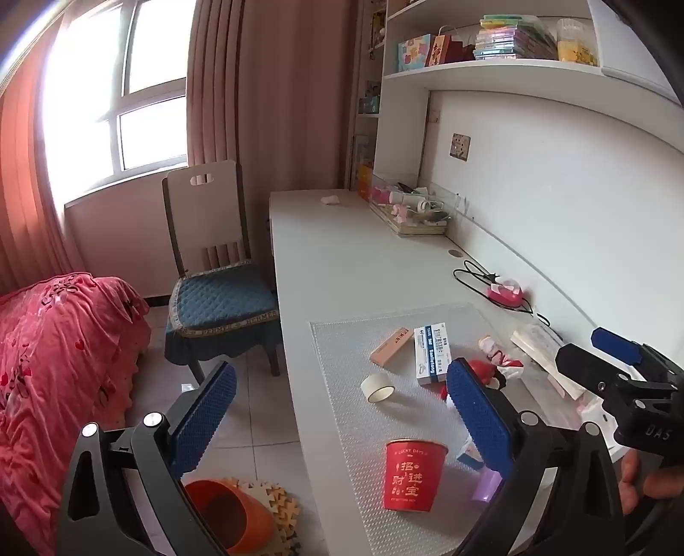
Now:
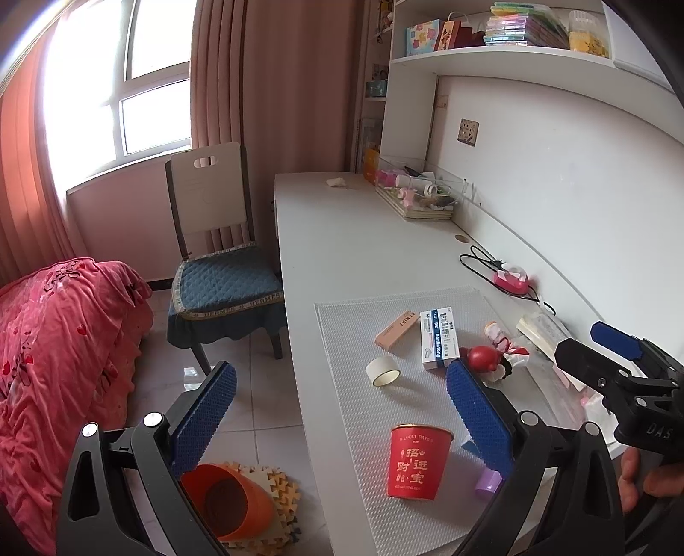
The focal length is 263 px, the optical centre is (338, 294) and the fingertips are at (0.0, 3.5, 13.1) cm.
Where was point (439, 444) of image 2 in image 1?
[433, 457]
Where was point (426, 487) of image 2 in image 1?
[422, 499]
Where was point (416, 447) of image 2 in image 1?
[411, 460]
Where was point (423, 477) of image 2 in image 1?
[418, 489]
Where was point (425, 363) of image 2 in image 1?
[419, 379]
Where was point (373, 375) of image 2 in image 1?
[368, 391]
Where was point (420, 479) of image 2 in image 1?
[415, 492]
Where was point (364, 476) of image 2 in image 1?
[361, 490]
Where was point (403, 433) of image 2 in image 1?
[398, 448]
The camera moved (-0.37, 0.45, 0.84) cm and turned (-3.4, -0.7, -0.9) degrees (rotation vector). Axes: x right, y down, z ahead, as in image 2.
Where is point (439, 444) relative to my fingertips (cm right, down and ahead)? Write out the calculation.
Match in image 1: (433, 457)
Lens distortion: too large to triangulate
Estimated depth ~ 22.1 cm
Right of the camera ~ 10.2 cm
Down from the camera ~ 15.2 cm
Offset = (right, down, depth) - fingertips = (10.2, 15.2, 22.1) - (0.0, 3.5, 13.1) = (10.2, 11.7, 9.0) cm
If I closed now, would that point be between the fingertips? no
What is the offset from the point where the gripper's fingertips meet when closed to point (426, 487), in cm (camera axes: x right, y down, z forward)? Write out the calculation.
Match in image 1: (422, 499)
Lens distortion: too large to triangulate
Estimated depth ~ 19.1 cm
Right of the camera ~ 8.4 cm
Down from the camera ~ 18.5 cm
Offset = (right, down, depth) - fingertips = (8.4, 18.5, 19.1) - (0.0, 3.5, 13.1) = (8.4, 15.0, 6.0) cm
If I closed now, would that point be between the fingertips? no
